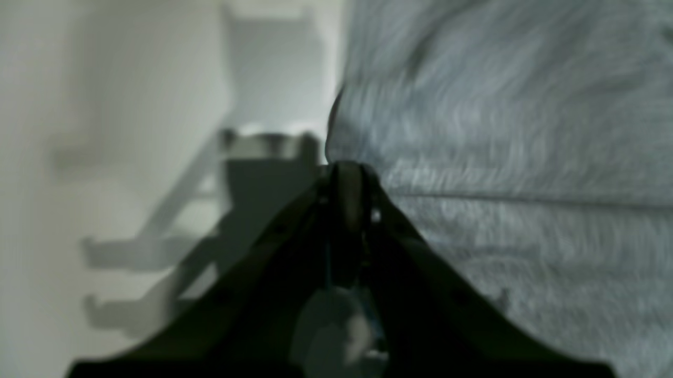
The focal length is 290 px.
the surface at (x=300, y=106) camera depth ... 14.2 cm
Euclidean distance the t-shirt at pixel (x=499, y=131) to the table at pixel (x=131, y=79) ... 18.7 cm
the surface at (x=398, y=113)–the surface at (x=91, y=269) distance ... 18.6 cm
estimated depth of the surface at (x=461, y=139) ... 14.5 cm
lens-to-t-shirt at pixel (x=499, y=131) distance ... 14.6 cm
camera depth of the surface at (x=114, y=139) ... 14.5 cm
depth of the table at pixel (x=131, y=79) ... 14.1 cm
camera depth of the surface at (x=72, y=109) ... 14.2 cm
